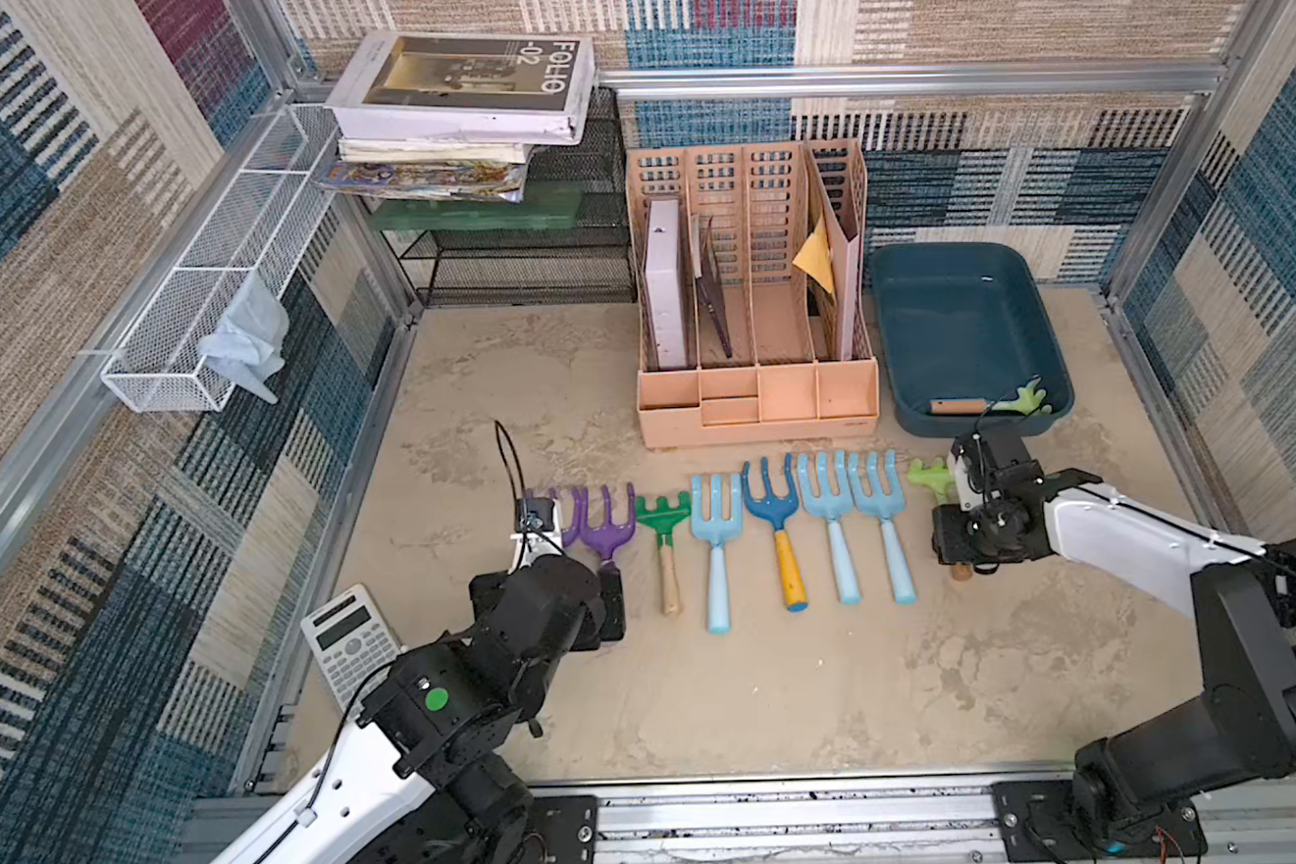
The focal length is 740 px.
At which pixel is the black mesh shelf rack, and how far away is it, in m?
(568, 228), 0.968 m
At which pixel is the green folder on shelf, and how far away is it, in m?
(540, 207), 1.032 m
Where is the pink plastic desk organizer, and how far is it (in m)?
(736, 273), 1.223 m
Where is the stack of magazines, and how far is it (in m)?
(426, 170), 0.839 m
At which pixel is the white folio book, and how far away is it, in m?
(471, 88), 0.849 m
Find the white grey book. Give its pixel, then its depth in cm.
(665, 261), 98.4 cm
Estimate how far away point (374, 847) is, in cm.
58.9
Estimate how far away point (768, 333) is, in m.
1.21
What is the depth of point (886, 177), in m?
1.12
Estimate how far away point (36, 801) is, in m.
0.60
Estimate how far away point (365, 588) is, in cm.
91.1
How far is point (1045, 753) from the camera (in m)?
0.81
